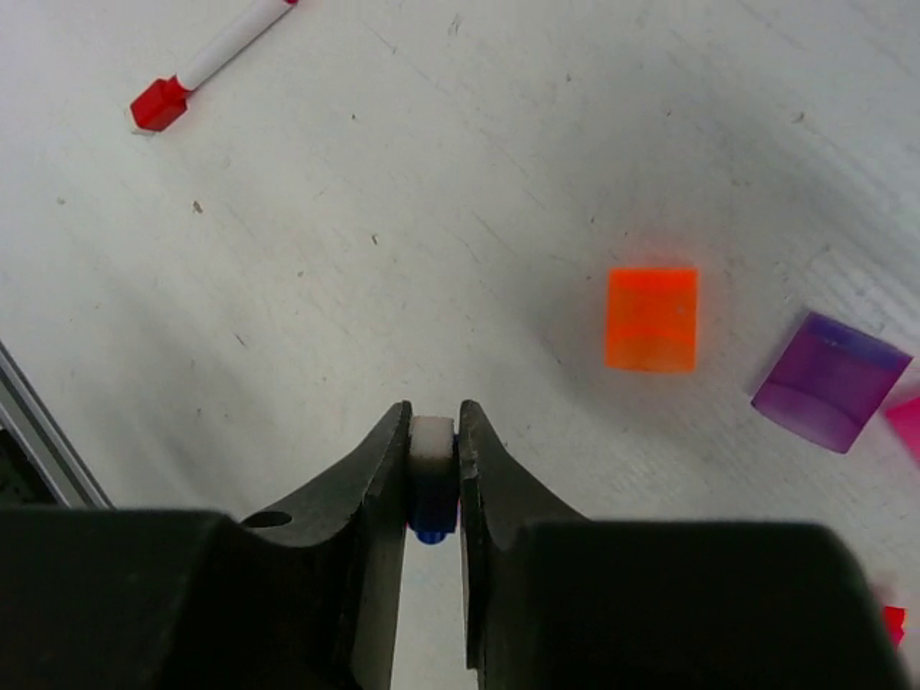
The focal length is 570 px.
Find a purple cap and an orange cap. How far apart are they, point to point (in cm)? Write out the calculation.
Purple cap: pixel (831, 381), depth ≈ 14.6 cm
Orange cap: pixel (653, 319), depth ≈ 16.8 cm
Difference in the image plane ≈ 4.3 cm
Depth difference = 16.8 - 14.6 = 2.2 cm
Straight-line distance = sqrt(difference in the image plane^2 + depth difference^2) = sqrt(4.3^2 + 2.2^2) = 4.8 cm
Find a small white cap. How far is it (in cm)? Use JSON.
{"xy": [433, 439], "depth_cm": 13.3}
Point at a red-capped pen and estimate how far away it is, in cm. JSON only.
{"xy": [216, 61], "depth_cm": 24.2}
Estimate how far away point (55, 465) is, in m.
0.385
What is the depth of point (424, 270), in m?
0.216
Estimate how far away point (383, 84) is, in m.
0.210
